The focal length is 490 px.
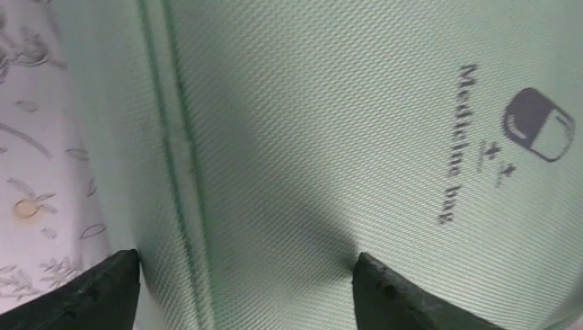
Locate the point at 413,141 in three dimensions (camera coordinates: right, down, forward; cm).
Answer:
(3.5, -0.7, 14.4)

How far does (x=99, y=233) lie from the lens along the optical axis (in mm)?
206

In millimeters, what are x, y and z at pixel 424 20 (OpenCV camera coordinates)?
(35, -38, 135)

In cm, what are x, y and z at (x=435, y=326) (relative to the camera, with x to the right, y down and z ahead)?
(2.6, 2.9, 8.8)

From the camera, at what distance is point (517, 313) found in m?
0.204

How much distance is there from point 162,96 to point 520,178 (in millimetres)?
127

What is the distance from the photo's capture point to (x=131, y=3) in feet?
0.347

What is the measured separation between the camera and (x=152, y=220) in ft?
0.413

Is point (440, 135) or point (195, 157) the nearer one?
point (195, 157)

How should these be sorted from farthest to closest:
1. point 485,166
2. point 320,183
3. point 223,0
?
point 485,166, point 320,183, point 223,0

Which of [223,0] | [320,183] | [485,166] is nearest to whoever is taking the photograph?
[223,0]

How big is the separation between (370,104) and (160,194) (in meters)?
0.060

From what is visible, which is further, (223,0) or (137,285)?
(137,285)

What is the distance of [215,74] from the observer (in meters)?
0.113

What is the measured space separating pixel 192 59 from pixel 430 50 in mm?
67

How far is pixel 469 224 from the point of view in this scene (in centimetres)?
16.8

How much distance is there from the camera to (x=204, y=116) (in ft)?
0.381

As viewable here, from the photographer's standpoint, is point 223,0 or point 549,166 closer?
point 223,0

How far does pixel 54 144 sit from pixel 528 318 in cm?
21.0

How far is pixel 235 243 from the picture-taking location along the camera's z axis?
128 millimetres

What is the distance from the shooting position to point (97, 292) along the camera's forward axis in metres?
0.103

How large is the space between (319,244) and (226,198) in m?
0.032

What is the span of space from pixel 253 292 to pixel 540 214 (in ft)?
0.384
